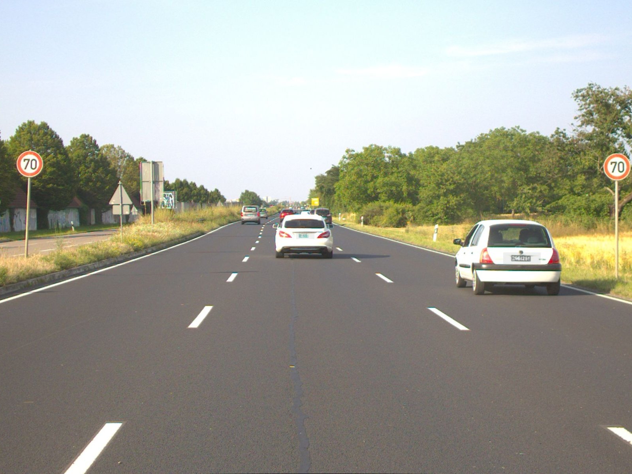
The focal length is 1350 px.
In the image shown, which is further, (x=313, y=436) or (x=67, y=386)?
(x=67, y=386)

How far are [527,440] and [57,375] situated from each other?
5.22 meters

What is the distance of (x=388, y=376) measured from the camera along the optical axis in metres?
12.7

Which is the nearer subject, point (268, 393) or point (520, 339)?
point (268, 393)

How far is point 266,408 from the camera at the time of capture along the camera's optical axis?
10584mm

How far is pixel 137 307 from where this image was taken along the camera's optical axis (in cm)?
2136

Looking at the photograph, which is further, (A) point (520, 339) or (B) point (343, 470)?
(A) point (520, 339)

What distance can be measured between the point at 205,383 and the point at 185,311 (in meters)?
8.31

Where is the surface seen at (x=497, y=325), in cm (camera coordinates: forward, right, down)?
(1864, 250, 121)

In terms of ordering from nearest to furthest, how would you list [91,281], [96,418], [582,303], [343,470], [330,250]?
1. [343,470]
2. [96,418]
3. [582,303]
4. [91,281]
5. [330,250]

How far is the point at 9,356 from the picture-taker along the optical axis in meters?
14.3

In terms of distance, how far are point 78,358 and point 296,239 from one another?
28.5 metres

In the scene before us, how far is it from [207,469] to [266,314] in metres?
11.9

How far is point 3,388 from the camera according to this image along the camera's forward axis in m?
11.7

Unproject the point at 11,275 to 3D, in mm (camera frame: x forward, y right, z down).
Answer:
(24819, -5595, 698)

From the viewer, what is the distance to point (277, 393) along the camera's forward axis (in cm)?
1132

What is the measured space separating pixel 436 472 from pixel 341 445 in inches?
41.6

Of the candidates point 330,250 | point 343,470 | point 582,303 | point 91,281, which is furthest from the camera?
point 330,250

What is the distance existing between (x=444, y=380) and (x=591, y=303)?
11.2m

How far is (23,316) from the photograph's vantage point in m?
19.2

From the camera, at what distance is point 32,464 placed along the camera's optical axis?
321 inches

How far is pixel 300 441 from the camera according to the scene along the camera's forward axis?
29.9 feet

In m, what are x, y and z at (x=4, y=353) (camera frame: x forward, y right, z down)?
(14.47, -3.33, 1.24)
